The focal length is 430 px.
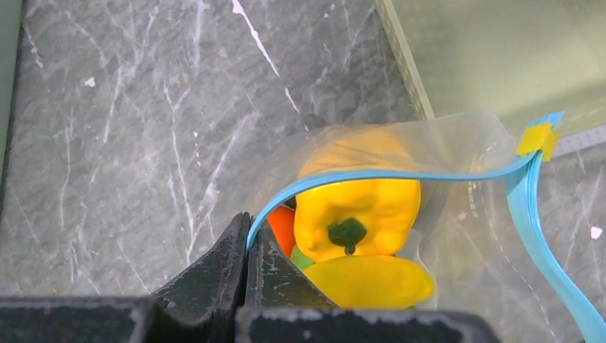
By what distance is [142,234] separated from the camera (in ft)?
1.40

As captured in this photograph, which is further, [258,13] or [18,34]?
[18,34]

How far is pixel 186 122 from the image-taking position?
430mm

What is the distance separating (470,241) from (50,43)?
0.48 meters

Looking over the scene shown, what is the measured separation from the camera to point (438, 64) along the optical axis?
0.41 m

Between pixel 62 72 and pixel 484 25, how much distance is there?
0.43 metres

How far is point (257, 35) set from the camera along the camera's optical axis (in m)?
0.43

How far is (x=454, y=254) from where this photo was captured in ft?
1.28

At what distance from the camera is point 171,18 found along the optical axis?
44.2 centimetres

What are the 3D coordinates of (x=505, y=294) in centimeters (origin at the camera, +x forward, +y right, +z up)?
(38.1, 17.4, -10.6)

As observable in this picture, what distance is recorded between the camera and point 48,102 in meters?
0.45

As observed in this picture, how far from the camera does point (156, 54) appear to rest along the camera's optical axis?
0.44 metres

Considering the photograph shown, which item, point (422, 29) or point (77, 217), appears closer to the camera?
point (422, 29)

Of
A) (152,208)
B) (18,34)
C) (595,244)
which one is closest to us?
(595,244)

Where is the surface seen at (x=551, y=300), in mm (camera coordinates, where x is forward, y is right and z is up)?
(376, 210, -109)

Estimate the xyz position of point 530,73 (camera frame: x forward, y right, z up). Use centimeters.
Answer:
(39.5, 20.1, 8.7)

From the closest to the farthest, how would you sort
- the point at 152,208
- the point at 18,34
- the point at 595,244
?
the point at 595,244 → the point at 152,208 → the point at 18,34

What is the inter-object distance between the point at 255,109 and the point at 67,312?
1.306ft

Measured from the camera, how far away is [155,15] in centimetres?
44.5

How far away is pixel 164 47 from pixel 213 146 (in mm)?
119

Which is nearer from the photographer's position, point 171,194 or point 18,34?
point 171,194

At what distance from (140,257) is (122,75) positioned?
0.19m

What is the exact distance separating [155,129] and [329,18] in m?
0.21
